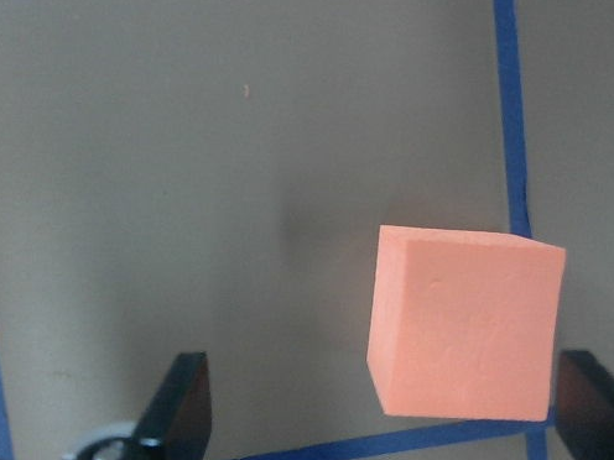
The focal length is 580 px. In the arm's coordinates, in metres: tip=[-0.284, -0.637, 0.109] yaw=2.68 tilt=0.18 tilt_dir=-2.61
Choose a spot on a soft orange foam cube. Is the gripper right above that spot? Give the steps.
Soft orange foam cube: pixel (466, 299)
Where the gripper would land: (348, 303)
Offset right in the image ≈ 0.037 m
Offset up in the image ≈ 0.012 m
Image right, in the arm's axes = (cos(yaw), sin(yaw)) = (cos(2.68), sin(2.68)) = (-0.895, 0.445)
Image up, in the arm's axes = (-sin(yaw), cos(yaw)) = (-0.445, -0.895)
Move = offset right × image right + offset up × image up = 0.037 × (-0.895, 0.445) + 0.012 × (-0.445, -0.895) = (-0.038, 0.006) m
Goal = tip + move = (-0.284, -0.637) + (-0.038, 0.006) = (-0.322, -0.631) m
Distance to move = √((-0.038)² + 0.006²) = 0.038 m
Lined up (within 0.02 m)? 0.038 ≥ 0.02, so no
